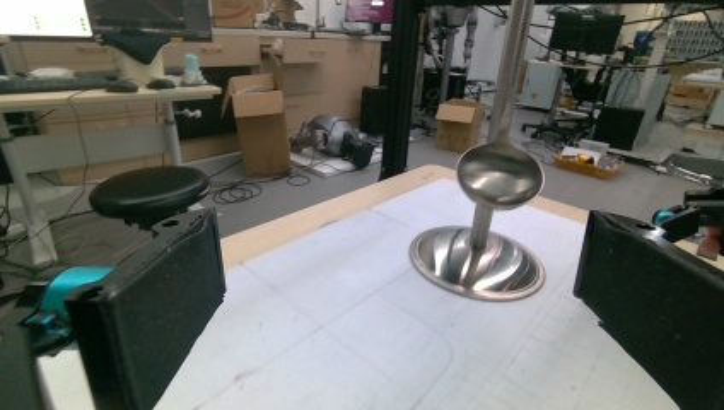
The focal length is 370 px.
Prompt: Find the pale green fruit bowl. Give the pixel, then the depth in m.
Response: The camera can't see the pale green fruit bowl from here.

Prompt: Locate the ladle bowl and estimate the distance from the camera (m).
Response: (499,175), 0.32 m

